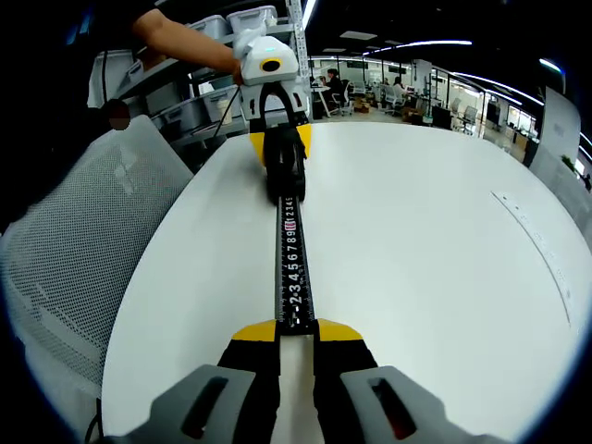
<question>how far away is the blade @ 293,259 from the camera in this shot
Give it in cm. Tell me briefly.</question>
<answer>Somewhere near 16.2 centimetres.</answer>
<question>Which is closer: the spot at 398,247, the spot at 271,129? Tell me briefly.</question>
<answer>The spot at 398,247 is closer to the camera.</answer>
<question>Measure how far the blade @ 293,259 and the spot at 131,248 are from each other. Give it in cm. Tell me briefly.</question>
<answer>Somewhere around 25.6 centimetres.</answer>
<question>Of the spot at 131,248 and the spot at 411,97, is the latter farther from the camera?</question>
<answer>yes</answer>
<question>At what distance from the camera does the spot at 435,256 appear? Give it in cm. Tell me briefly.</question>
<answer>It's 15.7 centimetres away.</answer>
<question>If I'm looking through this camera, how far away is the spot at 230,333? Give it in cm. Tell me briefly.</question>
<answer>It's roughly 12.7 centimetres from the lens.</answer>
<question>Could you estimate how far the spot at 234,220 is from the camera? Give it in cm. Tell me briefly.</question>
<answer>22.9 centimetres from the camera.</answer>
